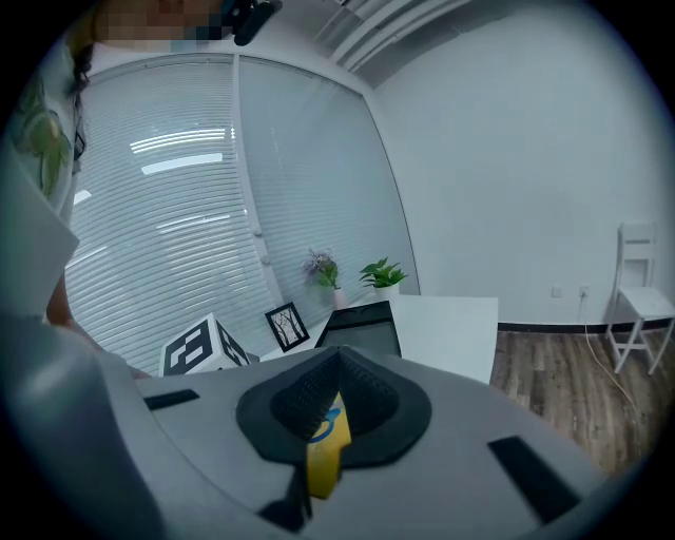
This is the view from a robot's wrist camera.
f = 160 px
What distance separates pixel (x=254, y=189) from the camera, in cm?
56.6 cm

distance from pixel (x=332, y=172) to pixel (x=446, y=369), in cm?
97.0 cm

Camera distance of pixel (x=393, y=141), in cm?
111.7 cm

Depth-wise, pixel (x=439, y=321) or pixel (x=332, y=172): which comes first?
pixel (x=439, y=321)

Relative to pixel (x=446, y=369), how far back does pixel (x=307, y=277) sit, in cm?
42.1 cm

